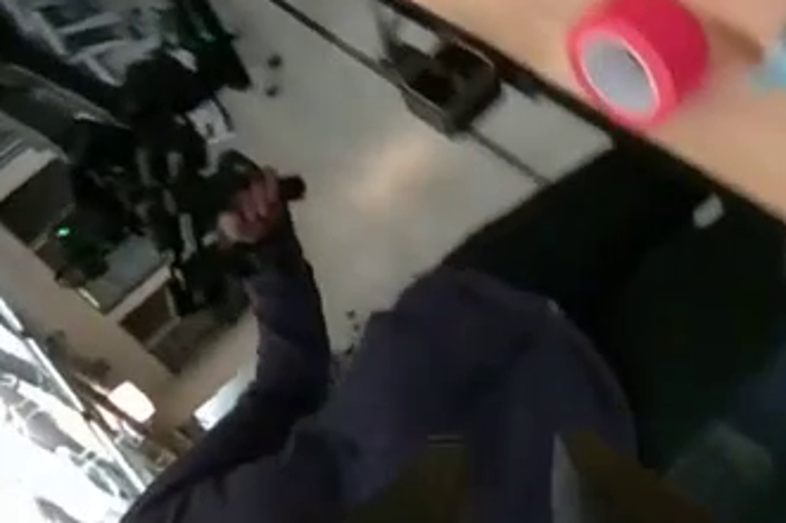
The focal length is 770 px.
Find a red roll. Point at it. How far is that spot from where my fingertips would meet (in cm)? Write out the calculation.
Where the fingertips would meet: pixel (505, 462), depth ≈ 10.9 cm
Red roll: pixel (635, 43), depth ≈ 31.7 cm
Forward = object depth - fingertip depth = 31.7 - 10.9 = 20.8 cm
Right of the fingertips ≈ 7.4 cm
Down from the fingertips ≈ -13.7 cm
Distance = sqrt(forward^2 + right^2 + down^2) = sqrt(20.8^2 + 7.4^2 + (-13.7)^2) = 26.0 cm
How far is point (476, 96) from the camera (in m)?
0.443
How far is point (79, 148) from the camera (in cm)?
77.1
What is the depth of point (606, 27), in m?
0.323
